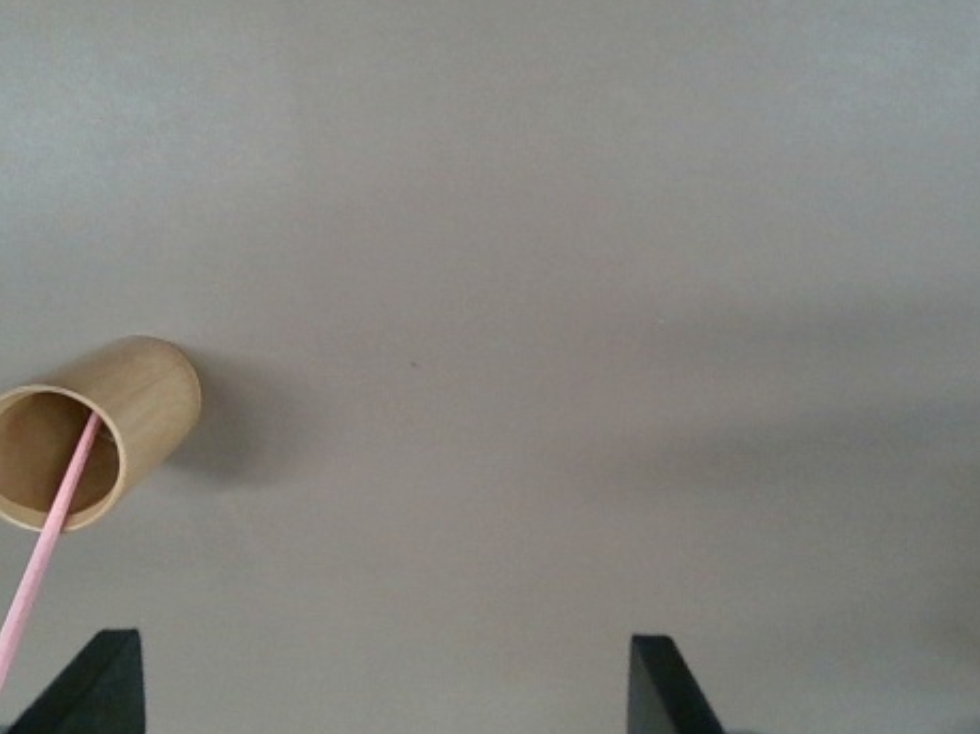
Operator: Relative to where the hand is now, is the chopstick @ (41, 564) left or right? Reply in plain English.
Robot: In the photo, the chopstick @ (41, 564) is found to the left of the gripper.
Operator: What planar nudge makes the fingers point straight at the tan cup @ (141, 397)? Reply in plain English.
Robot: The alignment correction needed for the tan cup @ (141, 397) in the gripper frame is 6.1 in to the left and 0.0 in up.
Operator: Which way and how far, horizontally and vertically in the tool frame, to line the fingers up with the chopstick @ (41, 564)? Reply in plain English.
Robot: Aligning the claw with the chopstick @ (41, 564) in the gripper frame takes 7.3 in to the left and 2.8 in down.
